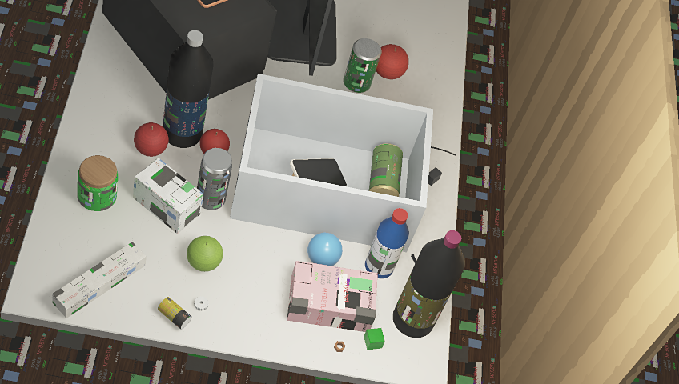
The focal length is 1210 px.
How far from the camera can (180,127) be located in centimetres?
254.1

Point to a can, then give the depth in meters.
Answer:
(386, 170), 2.581 meters

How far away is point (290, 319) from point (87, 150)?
0.573 meters

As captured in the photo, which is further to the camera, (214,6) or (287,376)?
(287,376)

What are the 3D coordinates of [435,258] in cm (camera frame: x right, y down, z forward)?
(17.9, 12.4, 223.8)

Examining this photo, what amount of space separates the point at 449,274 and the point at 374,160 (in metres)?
0.448

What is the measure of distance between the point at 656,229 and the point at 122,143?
1119mm

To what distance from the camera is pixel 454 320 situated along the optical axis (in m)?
3.201

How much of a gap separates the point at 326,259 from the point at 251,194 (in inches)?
7.92

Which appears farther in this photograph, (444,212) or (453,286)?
(444,212)

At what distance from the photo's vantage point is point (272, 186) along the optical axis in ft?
7.911

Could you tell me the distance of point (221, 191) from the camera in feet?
8.094

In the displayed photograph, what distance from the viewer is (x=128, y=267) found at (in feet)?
7.750

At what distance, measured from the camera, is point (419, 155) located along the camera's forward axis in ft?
8.335

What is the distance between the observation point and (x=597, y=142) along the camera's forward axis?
268.2 cm

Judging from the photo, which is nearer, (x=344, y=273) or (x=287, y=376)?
(x=344, y=273)

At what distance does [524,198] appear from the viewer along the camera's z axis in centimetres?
323.7

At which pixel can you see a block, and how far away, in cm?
(374, 338), 238.2 cm

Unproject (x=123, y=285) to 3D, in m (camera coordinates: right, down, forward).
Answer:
(-0.426, 0.184, 2.380)
